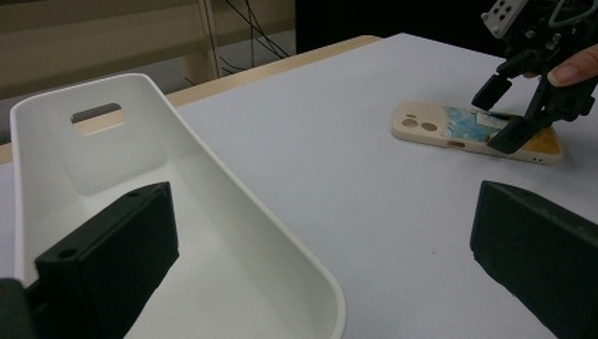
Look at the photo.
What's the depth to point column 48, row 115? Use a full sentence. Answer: As far as I can tell, point column 48, row 115 is 242 millimeters from the camera.
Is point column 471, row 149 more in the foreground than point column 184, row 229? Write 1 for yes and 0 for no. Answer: 0
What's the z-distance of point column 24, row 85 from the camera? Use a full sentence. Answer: In this image, the depth of point column 24, row 85 is roughly 1256 millimeters.
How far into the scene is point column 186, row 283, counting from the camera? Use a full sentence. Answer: From where the picture was taken, point column 186, row 283 is about 215 millimeters away.
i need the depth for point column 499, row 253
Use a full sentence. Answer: The depth of point column 499, row 253 is 78 millimeters.
